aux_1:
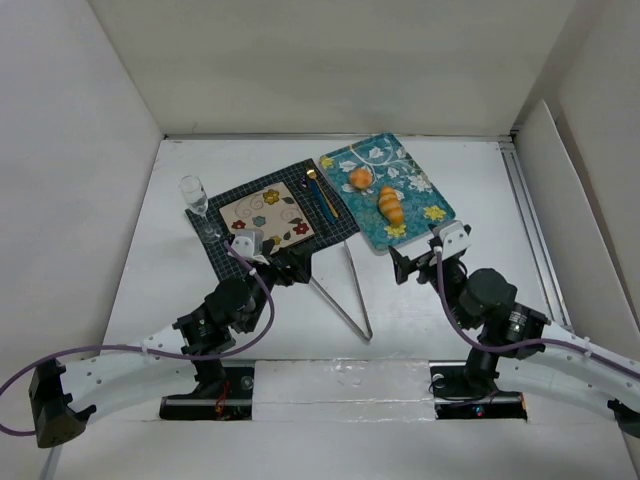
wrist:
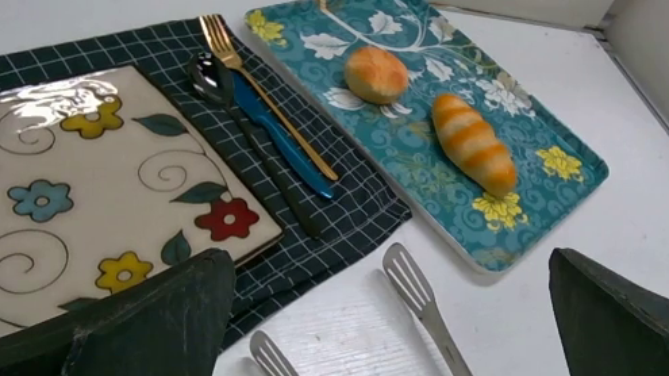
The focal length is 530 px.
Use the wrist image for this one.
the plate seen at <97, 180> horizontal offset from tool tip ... left 8.6 inches
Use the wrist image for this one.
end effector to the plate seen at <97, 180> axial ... 6.6 inches
